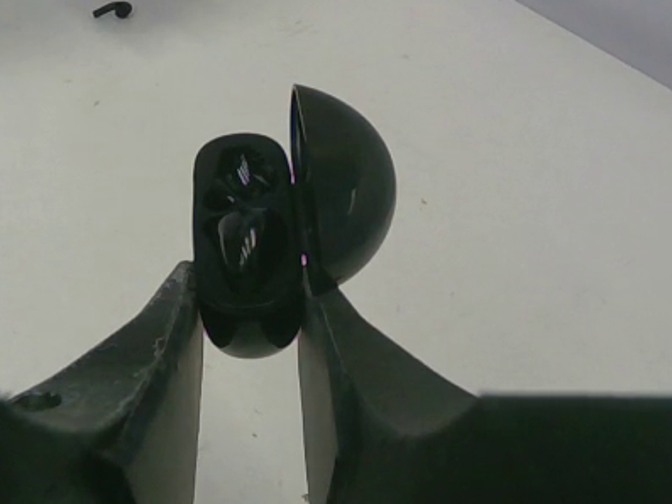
distance camera to the point at column 178, row 197 ... 397 mm
distance camera to the point at column 451, row 46 ... 573 mm
distance camera to the point at column 227, row 261 ... 118 mm
distance camera to the point at column 237, row 379 ... 321 mm
distance camera to the point at column 552, row 300 ... 393 mm
distance camera to the point at column 187, row 154 ... 424 mm
dist the point at column 552, row 300 to the point at column 237, row 379 ... 187 mm
depth of the point at column 440, row 281 ... 387 mm
